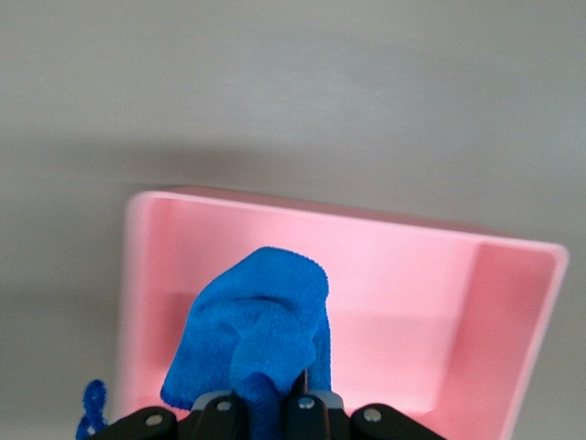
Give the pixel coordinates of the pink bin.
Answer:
(411, 289)

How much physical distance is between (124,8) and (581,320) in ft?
1.785

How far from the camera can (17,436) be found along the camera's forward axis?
386 mm

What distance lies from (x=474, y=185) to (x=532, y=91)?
0.325 ft

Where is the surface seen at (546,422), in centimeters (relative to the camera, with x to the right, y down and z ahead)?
(30.2, 24.0, 45.6)

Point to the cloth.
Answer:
[262, 320]

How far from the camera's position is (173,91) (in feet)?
1.089

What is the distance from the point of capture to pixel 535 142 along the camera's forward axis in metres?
0.375

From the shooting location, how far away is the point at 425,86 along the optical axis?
0.353 metres

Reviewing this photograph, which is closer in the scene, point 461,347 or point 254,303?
point 254,303

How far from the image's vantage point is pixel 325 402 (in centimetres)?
12.1

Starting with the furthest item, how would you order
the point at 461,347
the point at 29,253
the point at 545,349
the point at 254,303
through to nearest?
the point at 545,349 → the point at 461,347 → the point at 29,253 → the point at 254,303

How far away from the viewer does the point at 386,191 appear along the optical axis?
37.0 centimetres

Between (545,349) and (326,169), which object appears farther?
(545,349)

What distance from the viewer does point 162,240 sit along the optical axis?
1.114 ft

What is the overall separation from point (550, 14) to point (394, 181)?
200 millimetres

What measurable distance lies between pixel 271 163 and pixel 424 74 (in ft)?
0.515

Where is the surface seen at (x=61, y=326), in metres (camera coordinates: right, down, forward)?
(-0.214, 0.099, 0.367)

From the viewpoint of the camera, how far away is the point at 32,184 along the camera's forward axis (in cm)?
33.7
